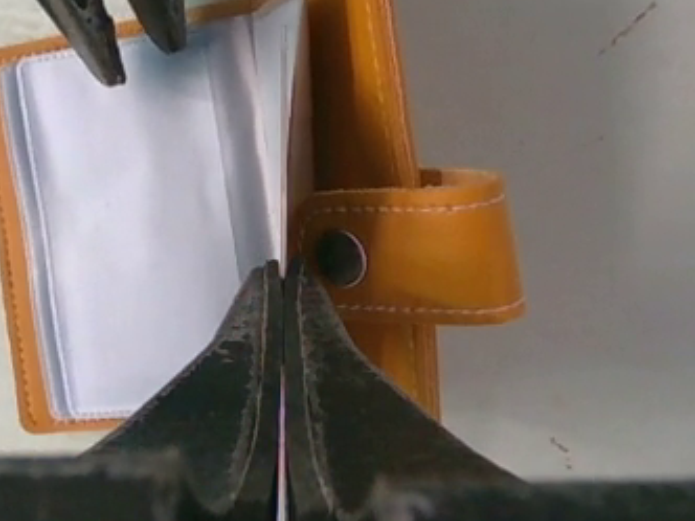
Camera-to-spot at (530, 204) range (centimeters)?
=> 20
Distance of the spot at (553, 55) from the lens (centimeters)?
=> 20
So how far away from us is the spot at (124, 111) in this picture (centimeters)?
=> 22
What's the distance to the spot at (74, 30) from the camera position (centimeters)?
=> 18
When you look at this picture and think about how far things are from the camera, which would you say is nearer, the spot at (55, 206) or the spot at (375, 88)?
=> spot at (375, 88)
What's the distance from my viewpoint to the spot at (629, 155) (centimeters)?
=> 20
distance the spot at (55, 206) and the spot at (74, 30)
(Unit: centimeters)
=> 6
